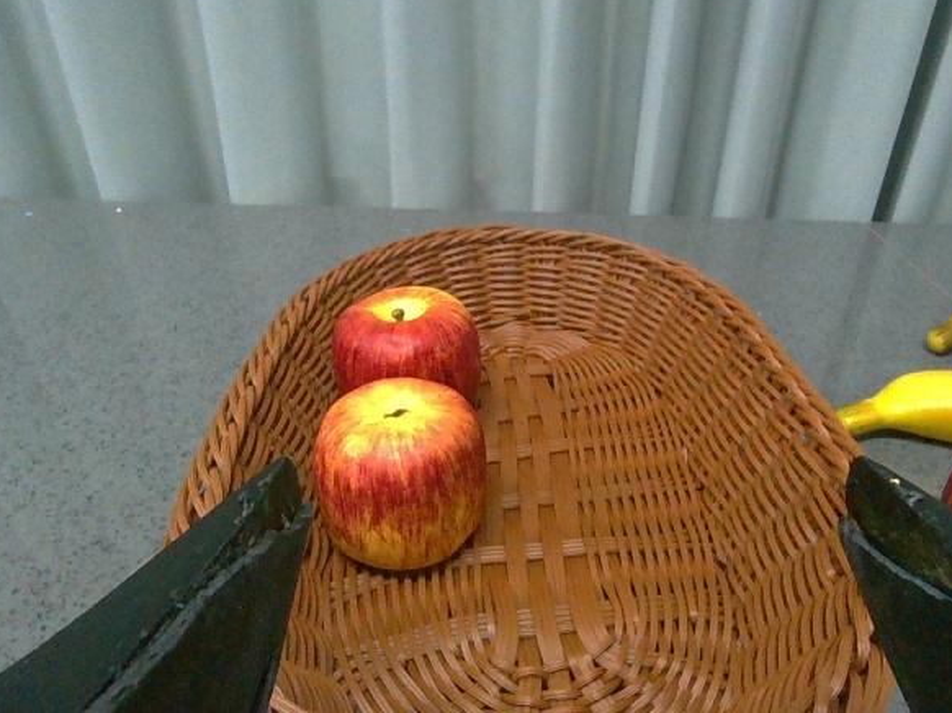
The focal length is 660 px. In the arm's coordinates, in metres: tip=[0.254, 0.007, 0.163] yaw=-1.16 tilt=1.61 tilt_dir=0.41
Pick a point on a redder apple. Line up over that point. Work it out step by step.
Redder apple: at (408, 342)
Where the gripper would land: below the image
Error right in the image ≈ -0.049 m
Error up in the image ≈ 0.172 m
Image right, in the arm's axes = (cos(yaw), sin(yaw)) = (cos(-1.16), sin(-1.16)) = (0.399, -0.917)
Image up, in the arm's axes = (-sin(yaw), cos(yaw)) = (0.917, 0.399)
Move = error right × image right + error up × image up = -0.049 × (0.399, -0.917) + 0.172 × (0.917, 0.399) = (0.138, 0.114) m
New position = tip + move = (0.254, 0.007) + (0.138, 0.114) = (0.392, 0.121) m
Length of the move = √(0.138² + 0.114²) = 0.179 m
Lined up to begin with (within 0.02 m)? 0.179 ≥ 0.02, so no
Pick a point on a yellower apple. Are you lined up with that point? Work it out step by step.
Yellower apple: at (401, 473)
Where the gripper would land: below the image
Error right in the image ≈ -0.043 m
Error up in the image ≈ 0.096 m
Image right, in the arm's axes = (cos(yaw), sin(yaw)) = (cos(-1.16), sin(-1.16)) = (0.399, -0.917)
Image up, in the arm's axes = (-sin(yaw), cos(yaw)) = (0.917, 0.399)
Move = error right × image right + error up × image up = -0.043 × (0.399, -0.917) + 0.096 × (0.917, 0.399) = (0.071, 0.078) m
New position = tip + move = (0.254, 0.007) + (0.071, 0.078) = (0.325, 0.085) m
Length of the move = √(0.071² + 0.078²) = 0.105 m
Lined up (within 0.02 m)? 0.105 ≥ 0.02, so no
